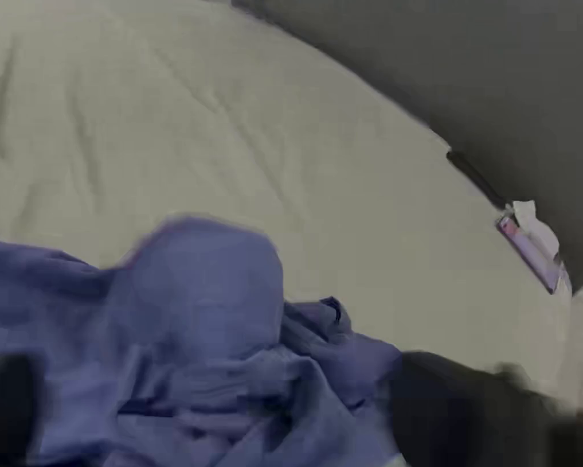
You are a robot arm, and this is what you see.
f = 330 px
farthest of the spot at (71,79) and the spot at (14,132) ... The spot at (71,79)
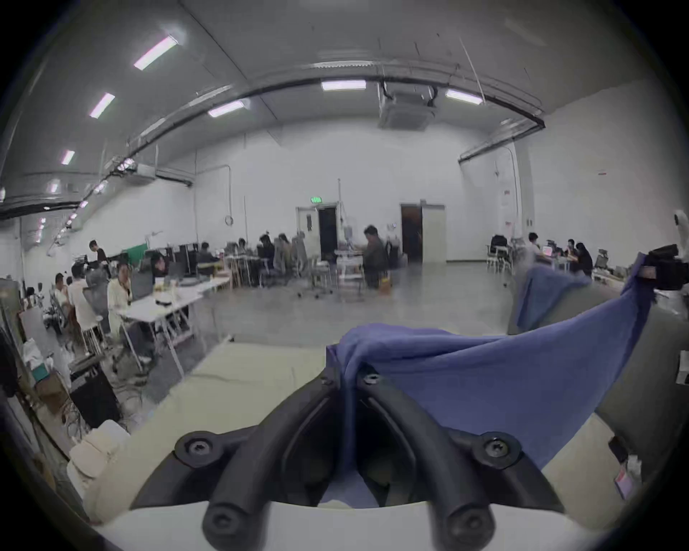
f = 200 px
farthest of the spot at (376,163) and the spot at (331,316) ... The spot at (376,163)
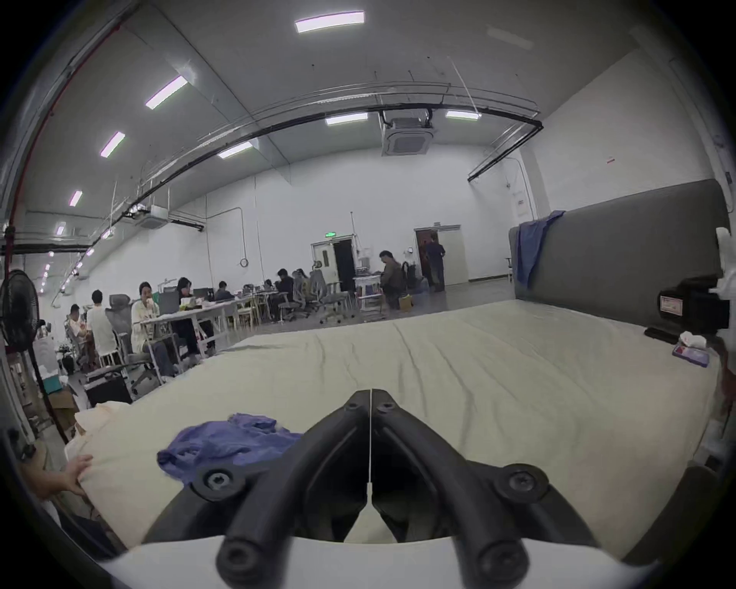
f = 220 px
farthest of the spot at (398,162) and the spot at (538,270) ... The spot at (398,162)
